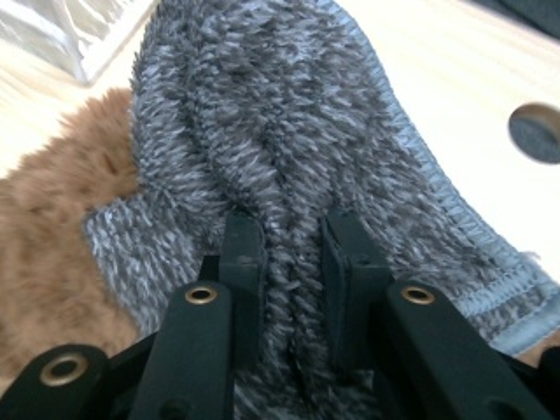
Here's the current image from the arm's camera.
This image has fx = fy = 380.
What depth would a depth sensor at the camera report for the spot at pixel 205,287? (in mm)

Approximately 74 millimeters.

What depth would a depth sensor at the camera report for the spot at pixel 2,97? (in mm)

Approximately 266 millimeters.

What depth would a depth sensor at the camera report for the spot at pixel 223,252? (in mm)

Approximately 82 millimeters.

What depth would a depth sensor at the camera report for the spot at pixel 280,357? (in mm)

Approximately 92 millimeters.

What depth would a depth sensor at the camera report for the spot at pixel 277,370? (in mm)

Approximately 92 millimeters.

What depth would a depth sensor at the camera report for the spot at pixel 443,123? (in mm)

Approximately 280 millimeters.

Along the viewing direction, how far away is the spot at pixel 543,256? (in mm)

Approximately 251 millimeters.

